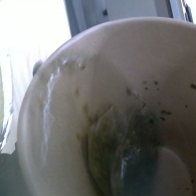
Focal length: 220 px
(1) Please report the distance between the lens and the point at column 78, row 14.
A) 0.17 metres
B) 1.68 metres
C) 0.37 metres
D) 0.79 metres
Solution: B
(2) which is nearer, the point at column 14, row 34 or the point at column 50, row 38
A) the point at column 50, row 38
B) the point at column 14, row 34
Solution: B
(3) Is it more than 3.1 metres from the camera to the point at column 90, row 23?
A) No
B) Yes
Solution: A
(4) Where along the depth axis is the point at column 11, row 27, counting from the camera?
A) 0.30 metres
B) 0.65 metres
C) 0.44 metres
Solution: A
